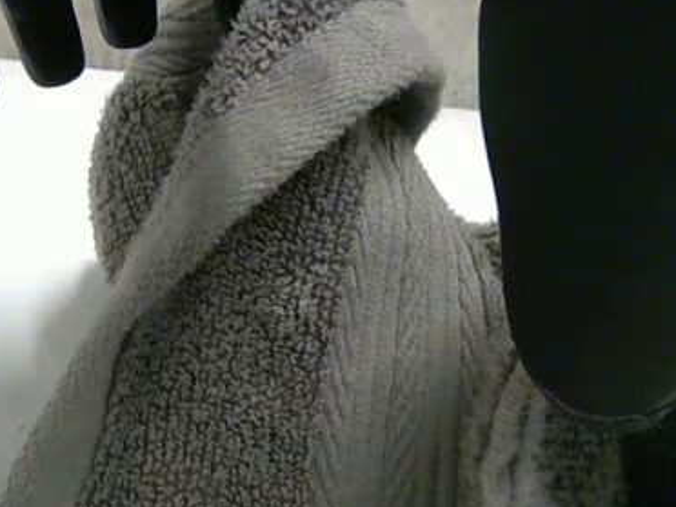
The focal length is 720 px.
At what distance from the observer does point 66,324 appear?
10.49 inches

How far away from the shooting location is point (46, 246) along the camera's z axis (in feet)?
1.05

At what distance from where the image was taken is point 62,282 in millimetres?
295

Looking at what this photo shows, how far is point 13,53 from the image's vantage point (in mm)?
630

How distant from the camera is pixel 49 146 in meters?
0.45

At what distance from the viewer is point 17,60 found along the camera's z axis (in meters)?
0.63

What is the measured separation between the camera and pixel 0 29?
619 mm

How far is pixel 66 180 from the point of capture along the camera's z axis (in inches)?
15.82
